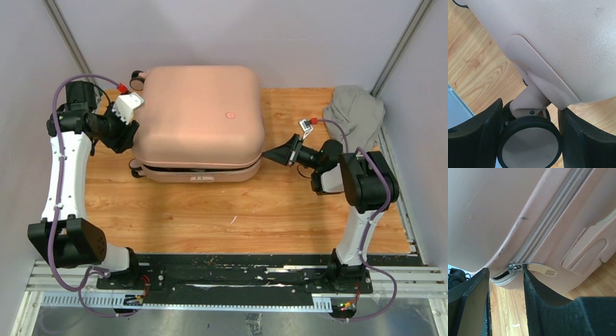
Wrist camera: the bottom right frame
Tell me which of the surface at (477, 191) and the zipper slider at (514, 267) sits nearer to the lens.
the surface at (477, 191)
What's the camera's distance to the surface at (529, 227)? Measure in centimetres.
roughly 12.7 cm
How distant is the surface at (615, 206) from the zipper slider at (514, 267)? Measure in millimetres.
roughly 104 mm
